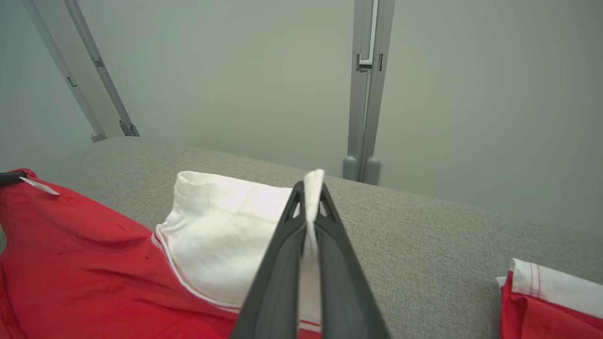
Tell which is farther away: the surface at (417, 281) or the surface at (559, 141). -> the surface at (559, 141)
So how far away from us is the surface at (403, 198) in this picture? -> 30.5 cm
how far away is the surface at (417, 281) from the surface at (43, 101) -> 113.0 cm
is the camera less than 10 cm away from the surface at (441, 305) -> no
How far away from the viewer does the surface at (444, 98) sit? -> 46.3 cm
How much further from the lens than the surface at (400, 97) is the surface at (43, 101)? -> 21.4 cm
